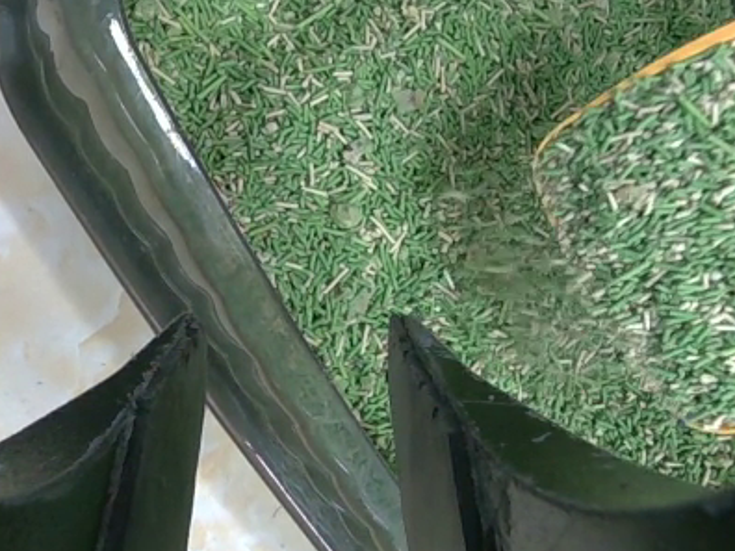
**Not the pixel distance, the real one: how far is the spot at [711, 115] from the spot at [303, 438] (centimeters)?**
About 13.4cm

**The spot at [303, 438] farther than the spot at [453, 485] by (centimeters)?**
About 9.0cm

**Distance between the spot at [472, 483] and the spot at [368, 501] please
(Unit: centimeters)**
About 10.8cm

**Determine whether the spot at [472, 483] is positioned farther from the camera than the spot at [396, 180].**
No

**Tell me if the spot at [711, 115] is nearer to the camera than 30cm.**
Yes

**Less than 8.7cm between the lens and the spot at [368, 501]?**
No

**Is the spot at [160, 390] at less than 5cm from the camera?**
No

